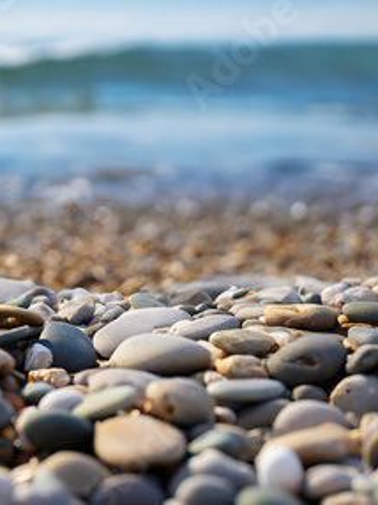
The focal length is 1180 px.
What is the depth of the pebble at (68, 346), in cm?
60.0
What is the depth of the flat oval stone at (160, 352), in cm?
56.8
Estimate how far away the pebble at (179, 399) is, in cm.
52.1
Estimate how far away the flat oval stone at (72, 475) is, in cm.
48.5
